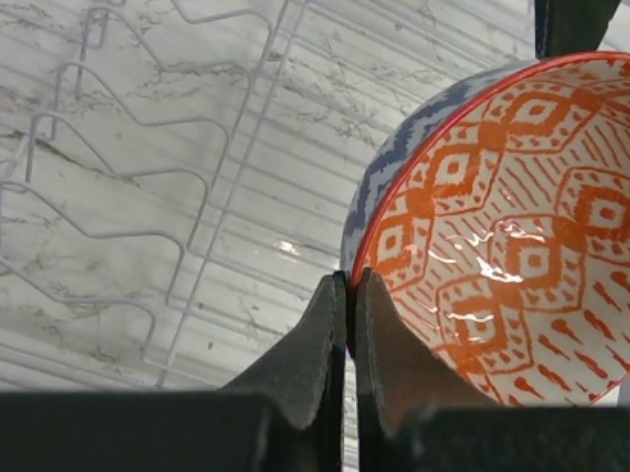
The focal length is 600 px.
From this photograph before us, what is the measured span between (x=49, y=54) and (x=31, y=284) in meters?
0.13

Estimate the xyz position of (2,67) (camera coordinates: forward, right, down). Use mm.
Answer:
(344, -175, -95)

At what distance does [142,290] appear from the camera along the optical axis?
34.5cm

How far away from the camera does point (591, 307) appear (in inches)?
7.30

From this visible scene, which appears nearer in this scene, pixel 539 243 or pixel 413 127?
pixel 413 127

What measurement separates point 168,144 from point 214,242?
65 mm

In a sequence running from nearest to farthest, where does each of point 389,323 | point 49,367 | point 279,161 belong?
point 389,323 < point 49,367 < point 279,161

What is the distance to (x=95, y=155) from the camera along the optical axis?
1.148ft

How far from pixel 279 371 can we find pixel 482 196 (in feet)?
0.39

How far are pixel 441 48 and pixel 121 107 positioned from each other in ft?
0.73

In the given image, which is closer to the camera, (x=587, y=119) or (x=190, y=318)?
(x=587, y=119)

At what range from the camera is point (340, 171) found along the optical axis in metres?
0.39

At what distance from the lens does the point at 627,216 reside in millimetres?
178

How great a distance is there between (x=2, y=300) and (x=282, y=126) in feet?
0.61

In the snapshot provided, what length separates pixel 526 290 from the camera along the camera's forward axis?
0.19m

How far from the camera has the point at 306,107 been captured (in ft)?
1.27

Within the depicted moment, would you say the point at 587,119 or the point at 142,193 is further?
the point at 142,193

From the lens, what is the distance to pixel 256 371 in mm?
89

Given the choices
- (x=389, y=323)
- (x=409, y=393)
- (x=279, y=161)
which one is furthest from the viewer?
(x=279, y=161)

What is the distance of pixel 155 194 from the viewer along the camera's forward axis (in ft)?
1.17

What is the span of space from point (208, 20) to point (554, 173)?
0.27 metres

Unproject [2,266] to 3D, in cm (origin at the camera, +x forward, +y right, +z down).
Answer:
(32.9, -16.5, 1.6)

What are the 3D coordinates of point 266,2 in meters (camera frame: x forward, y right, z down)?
(0.393, -0.032, -0.155)
